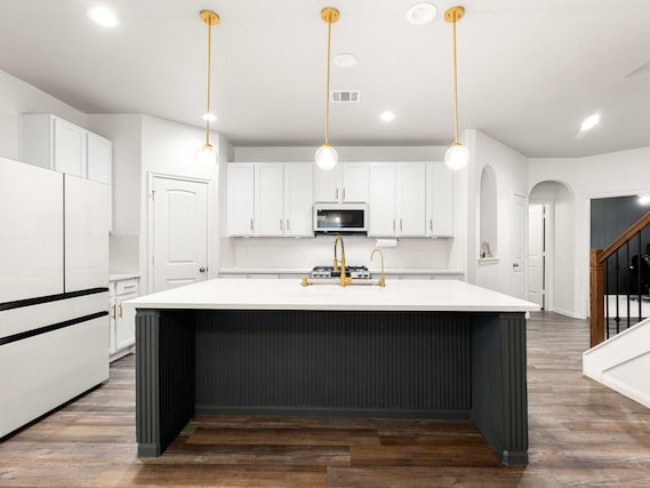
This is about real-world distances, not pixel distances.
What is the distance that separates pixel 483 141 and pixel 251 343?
3.99 m

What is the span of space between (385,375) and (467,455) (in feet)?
2.11

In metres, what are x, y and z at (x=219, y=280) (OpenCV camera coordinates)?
(-0.83, 0.29, 3.17)

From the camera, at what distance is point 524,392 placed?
2.03 metres

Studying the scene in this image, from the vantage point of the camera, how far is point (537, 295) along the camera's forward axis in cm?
703

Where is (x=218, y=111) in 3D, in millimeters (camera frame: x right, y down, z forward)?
(-1133, -1415, 4254)

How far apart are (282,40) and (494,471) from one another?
294cm

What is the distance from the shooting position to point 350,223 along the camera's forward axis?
203 inches

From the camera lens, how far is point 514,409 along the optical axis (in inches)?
79.9

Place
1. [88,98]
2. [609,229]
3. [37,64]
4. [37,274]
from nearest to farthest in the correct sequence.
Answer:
[37,274], [37,64], [88,98], [609,229]

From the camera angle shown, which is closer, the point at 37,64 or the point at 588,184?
the point at 37,64

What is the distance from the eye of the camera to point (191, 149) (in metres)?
4.76

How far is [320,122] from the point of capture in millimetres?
4610

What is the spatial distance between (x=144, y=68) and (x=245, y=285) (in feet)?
6.51

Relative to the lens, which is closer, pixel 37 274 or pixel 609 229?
pixel 37 274

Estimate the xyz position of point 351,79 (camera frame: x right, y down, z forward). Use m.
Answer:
(0.23, -1.42, 3.42)

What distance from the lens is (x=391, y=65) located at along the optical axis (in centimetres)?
316

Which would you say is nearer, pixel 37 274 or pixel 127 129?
pixel 37 274

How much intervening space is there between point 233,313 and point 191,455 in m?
0.83

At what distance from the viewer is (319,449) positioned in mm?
2233

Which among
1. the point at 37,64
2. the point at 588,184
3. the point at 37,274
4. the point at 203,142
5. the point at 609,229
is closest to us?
the point at 37,274

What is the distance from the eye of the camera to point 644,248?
8.41 m

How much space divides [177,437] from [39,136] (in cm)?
279
